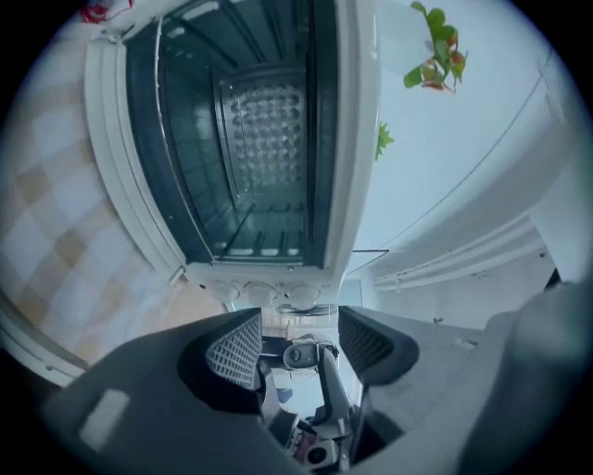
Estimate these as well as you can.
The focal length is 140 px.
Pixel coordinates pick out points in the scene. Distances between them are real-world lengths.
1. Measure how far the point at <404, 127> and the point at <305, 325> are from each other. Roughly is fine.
3305 millimetres.
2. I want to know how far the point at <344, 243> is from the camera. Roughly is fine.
136 millimetres.
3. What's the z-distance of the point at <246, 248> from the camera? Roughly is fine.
208 millimetres.
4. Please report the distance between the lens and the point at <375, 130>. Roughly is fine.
73 millimetres.
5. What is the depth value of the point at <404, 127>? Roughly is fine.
439 millimetres.
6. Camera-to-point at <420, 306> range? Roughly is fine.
2163 millimetres.
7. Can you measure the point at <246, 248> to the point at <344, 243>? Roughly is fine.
147 millimetres.
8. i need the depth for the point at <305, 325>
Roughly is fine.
2726 millimetres.
